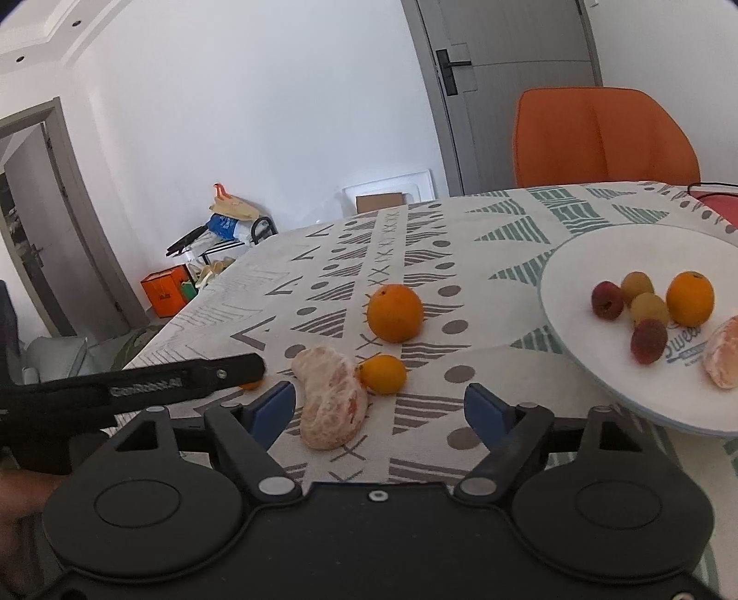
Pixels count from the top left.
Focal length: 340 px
Is the distance from the camera to pixel x=231, y=58 greater than the distance to pixel x=422, y=266?

Yep

Guess how far pixel x=171, y=155 is from the lens. [meters] Leave out the unit.

1.73

Which is closer: pixel x=150, y=270, pixel x=646, y=140?

pixel x=646, y=140

Is pixel x=157, y=302 farther from the camera than pixel x=597, y=431?

Yep

I'm wondering how far pixel x=646, y=140 is from pixel x=231, y=58. [meters] Leave out the unit.

1.93

What is the direct line distance between pixel x=171, y=155 and pixel x=597, y=431 (meters)? Leave out the unit.

2.37

need distance pixel x=150, y=270 to pixel x=422, y=266
[meters] Leave out the unit.

2.62

